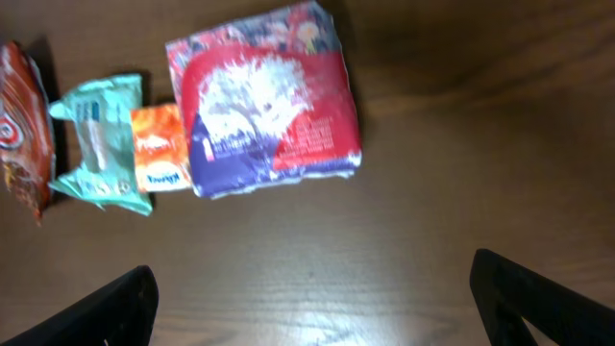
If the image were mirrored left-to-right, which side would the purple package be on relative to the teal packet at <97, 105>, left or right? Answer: left
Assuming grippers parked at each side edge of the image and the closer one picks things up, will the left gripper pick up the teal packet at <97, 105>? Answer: yes
